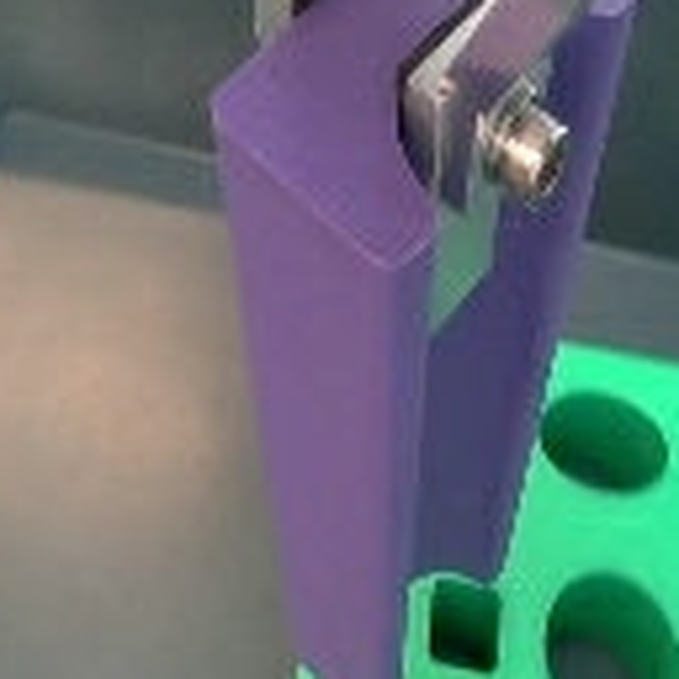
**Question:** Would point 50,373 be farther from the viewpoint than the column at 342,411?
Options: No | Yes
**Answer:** Yes

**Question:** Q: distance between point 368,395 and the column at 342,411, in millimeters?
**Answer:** 10 mm.

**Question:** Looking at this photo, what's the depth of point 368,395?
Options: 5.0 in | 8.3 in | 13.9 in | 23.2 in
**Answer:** 5.0 in

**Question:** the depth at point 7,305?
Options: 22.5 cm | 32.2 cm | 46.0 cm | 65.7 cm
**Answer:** 46.0 cm

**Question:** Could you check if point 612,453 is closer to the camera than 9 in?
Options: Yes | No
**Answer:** No

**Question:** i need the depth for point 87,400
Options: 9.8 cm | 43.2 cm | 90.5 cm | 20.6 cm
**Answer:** 43.2 cm

